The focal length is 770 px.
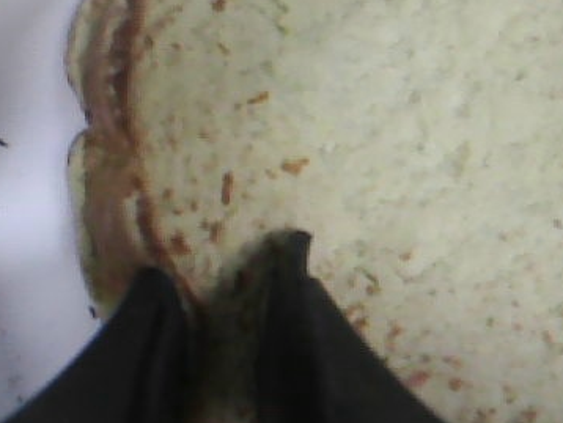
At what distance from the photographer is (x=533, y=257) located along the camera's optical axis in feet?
0.43

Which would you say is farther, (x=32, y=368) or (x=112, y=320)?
(x=32, y=368)

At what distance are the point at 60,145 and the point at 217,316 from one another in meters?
0.05

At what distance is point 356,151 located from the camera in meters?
0.13

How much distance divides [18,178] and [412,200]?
7.4 centimetres

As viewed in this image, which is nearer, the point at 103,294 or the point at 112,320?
the point at 112,320

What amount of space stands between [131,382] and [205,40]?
0.06 m

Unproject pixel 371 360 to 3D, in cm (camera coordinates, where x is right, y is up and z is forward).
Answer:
(1.1, -1.8, 9.8)

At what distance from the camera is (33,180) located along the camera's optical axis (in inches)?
5.76

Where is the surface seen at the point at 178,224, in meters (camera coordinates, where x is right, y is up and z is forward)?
(-0.016, -0.002, 0.122)

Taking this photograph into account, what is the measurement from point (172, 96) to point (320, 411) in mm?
57

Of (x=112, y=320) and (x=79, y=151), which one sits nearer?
(x=112, y=320)

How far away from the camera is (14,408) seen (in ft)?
0.46

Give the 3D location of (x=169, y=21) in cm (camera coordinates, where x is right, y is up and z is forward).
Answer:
(-1.8, 3.1, 12.4)

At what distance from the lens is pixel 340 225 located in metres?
0.12

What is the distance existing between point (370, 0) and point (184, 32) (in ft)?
0.11

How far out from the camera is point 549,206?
134mm

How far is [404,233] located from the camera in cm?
12.7

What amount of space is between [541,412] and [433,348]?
0.068 ft

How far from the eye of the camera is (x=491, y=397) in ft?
0.42

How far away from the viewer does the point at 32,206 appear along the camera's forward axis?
14.6cm
